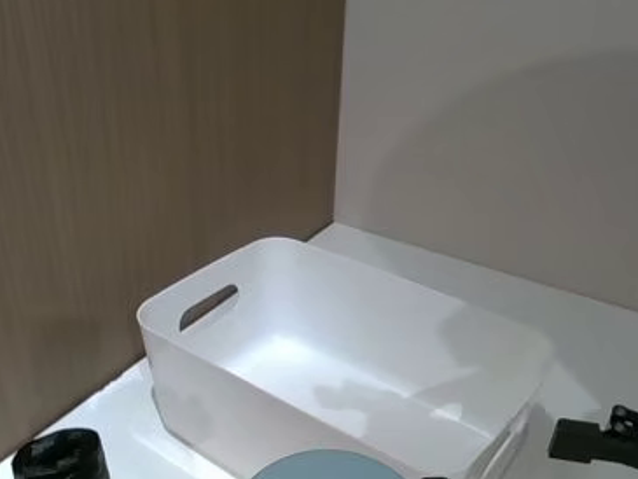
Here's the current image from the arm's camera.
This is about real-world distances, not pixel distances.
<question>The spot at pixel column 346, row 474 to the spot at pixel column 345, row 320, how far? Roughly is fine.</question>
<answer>approx. 494 mm</answer>
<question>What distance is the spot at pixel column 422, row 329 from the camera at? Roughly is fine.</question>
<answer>approx. 617 mm</answer>
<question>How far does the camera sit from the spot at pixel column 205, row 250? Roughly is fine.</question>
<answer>approx. 733 mm</answer>
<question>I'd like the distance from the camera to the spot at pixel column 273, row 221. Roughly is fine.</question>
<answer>approx. 835 mm</answer>
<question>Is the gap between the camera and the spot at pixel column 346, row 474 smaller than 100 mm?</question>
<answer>no</answer>
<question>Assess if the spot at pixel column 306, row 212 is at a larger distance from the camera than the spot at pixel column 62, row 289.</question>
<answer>yes</answer>
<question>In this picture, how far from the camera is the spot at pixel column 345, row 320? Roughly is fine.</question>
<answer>approx. 663 mm</answer>
